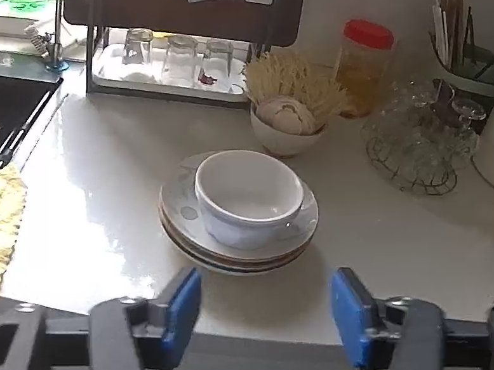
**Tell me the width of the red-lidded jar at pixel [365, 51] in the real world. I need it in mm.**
89 millimetres.

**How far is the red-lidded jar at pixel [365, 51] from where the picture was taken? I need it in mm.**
823 millimetres.

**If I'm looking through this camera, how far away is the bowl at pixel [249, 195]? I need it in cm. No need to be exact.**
61 centimetres.

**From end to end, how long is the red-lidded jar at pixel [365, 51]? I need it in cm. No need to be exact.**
18 centimetres.

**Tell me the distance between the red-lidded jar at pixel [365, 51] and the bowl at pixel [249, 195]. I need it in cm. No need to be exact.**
38 centimetres.

